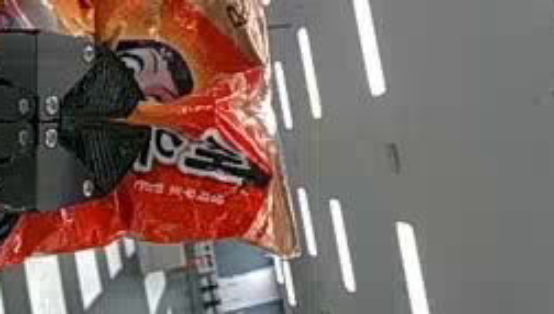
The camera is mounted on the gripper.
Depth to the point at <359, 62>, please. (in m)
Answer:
4.6 m
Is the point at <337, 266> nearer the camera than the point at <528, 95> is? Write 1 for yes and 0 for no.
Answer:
0
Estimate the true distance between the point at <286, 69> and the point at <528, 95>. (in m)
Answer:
6.1 m
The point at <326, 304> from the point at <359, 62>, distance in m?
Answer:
5.2 m
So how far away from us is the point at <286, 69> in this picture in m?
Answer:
8.2 m
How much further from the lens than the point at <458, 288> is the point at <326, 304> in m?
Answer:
5.0 m
